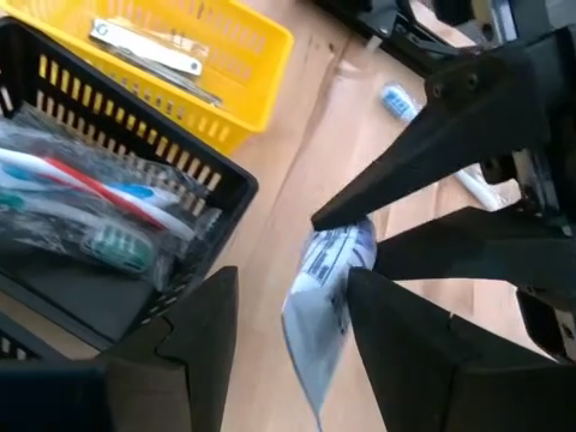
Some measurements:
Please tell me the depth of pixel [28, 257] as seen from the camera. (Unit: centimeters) 18.3
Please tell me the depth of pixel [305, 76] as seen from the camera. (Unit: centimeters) 36.8
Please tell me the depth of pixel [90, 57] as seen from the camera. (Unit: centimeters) 19.9
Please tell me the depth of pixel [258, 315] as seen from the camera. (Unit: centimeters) 23.3
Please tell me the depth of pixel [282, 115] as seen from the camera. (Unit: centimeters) 32.8
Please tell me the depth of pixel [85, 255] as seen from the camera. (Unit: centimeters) 18.6
